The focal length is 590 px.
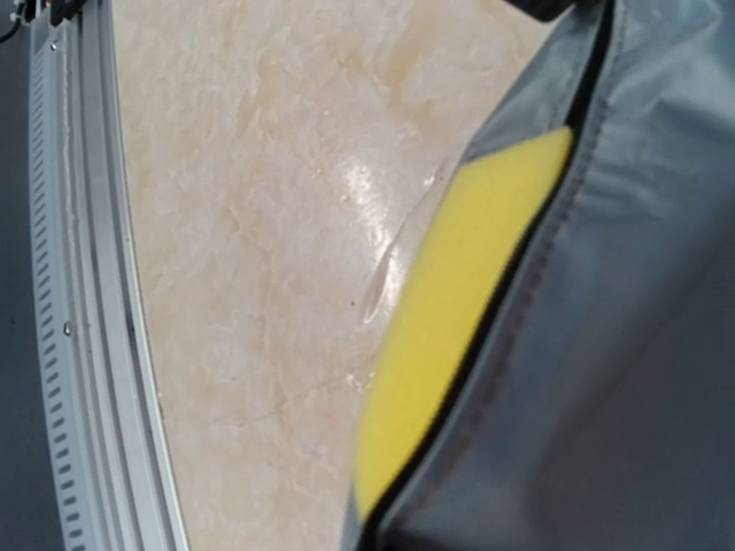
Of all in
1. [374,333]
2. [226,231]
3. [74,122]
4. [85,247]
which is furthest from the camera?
[74,122]

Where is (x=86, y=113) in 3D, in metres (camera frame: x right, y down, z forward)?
(-0.214, -0.127, 0.423)

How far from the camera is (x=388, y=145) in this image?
0.260 m

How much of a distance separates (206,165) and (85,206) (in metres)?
0.131

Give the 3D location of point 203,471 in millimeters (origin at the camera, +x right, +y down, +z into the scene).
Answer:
(-83, 102, 292)

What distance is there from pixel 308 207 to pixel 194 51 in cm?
15.8

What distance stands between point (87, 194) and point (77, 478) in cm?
19.8

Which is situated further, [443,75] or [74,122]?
[74,122]

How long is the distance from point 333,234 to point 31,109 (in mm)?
385

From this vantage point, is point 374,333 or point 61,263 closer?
point 374,333

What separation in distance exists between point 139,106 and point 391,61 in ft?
0.669

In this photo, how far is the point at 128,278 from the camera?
35.5 centimetres

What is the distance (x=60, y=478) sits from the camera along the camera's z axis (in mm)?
365

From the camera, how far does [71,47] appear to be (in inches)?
18.26

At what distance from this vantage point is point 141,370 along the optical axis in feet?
1.091

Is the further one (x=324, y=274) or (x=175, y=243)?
(x=175, y=243)

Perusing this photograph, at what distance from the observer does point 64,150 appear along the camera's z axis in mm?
427

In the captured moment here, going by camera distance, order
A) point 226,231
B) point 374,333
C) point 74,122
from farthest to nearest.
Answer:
point 74,122 → point 226,231 → point 374,333

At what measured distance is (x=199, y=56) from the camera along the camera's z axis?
13.91 inches

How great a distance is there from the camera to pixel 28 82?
503mm

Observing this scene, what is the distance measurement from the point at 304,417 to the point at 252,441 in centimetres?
3.5

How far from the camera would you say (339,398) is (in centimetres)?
25.3

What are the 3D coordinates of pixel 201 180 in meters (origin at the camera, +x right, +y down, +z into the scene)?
(-0.092, -0.055, 0.330)
